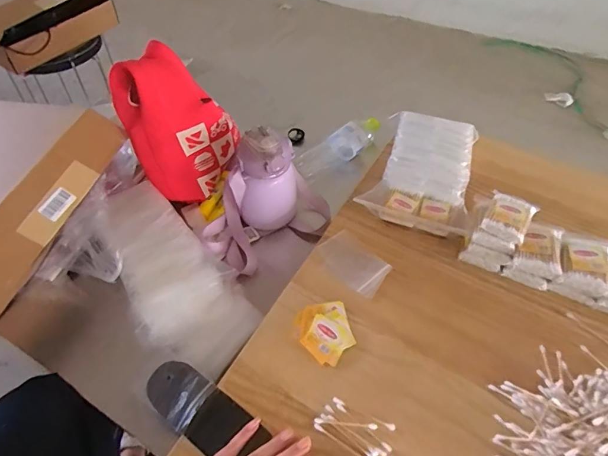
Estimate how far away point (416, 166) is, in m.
0.668
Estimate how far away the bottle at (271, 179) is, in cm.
70.2
